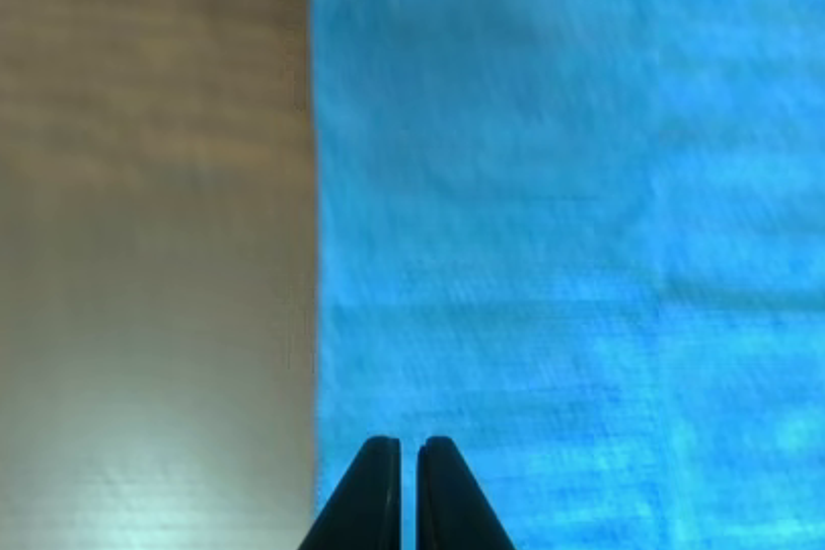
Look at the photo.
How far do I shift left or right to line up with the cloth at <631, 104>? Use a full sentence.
With respect to the gripper tips, the lateral displacement of the cloth at <631, 104> is 10.1 cm to the right.
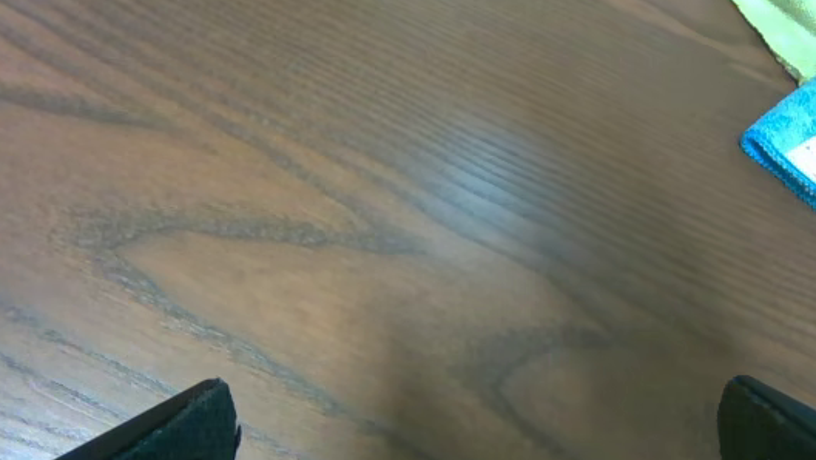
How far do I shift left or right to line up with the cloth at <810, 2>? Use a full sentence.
With respect to the gripper tips, the lateral displacement of the cloth at <810, 2> is 19.1 cm to the right.
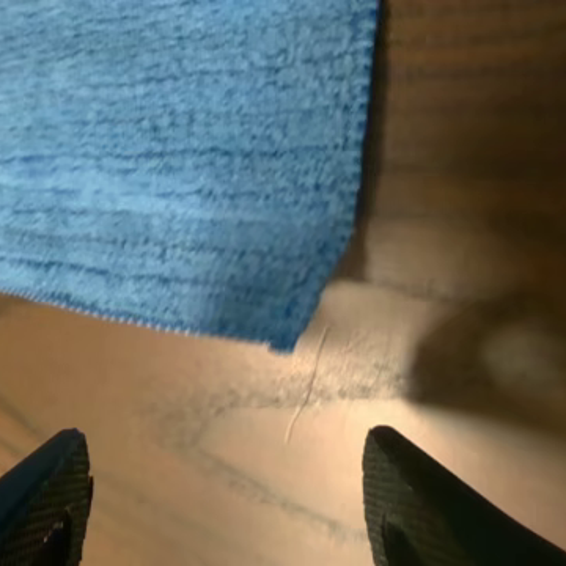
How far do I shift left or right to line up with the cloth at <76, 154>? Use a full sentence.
With respect to the gripper tips, the lateral displacement of the cloth at <76, 154> is 3.5 cm to the left.
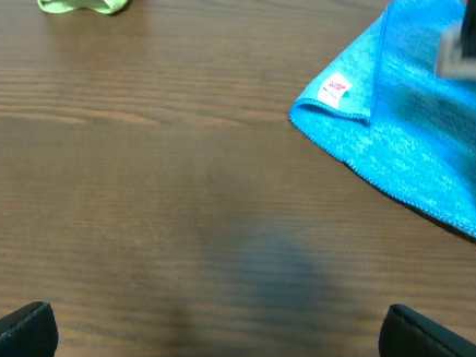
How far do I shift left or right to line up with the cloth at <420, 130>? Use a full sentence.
With respect to the gripper tips, the lateral displacement of the cloth at <420, 130> is 17.2 cm to the right.
